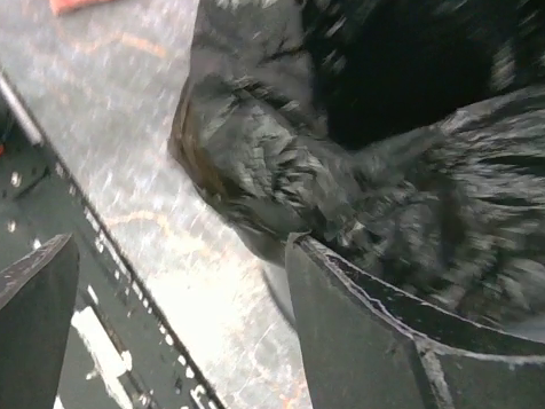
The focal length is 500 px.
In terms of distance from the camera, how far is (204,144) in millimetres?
197

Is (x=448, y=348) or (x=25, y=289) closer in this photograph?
(x=448, y=348)

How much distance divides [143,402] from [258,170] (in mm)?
304

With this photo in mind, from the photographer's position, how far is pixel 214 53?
210 mm

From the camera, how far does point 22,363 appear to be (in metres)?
0.09

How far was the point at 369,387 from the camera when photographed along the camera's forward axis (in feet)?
0.30

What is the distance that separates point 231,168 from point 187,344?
0.28m

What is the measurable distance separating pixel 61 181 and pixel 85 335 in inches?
6.65

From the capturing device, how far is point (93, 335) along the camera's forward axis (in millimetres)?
439

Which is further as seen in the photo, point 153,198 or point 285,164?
point 153,198

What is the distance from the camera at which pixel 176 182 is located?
490mm

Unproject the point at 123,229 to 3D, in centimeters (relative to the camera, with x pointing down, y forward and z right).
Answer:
(2.5, 47.8, -14.9)

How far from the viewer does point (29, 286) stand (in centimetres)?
9.7

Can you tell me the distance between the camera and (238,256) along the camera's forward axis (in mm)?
454

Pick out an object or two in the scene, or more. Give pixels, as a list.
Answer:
- bag (448, 118)

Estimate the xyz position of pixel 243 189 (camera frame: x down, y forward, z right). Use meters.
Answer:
(-0.006, 0.195, -0.012)

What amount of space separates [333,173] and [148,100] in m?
0.39

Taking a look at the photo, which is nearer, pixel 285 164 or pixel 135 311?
pixel 285 164
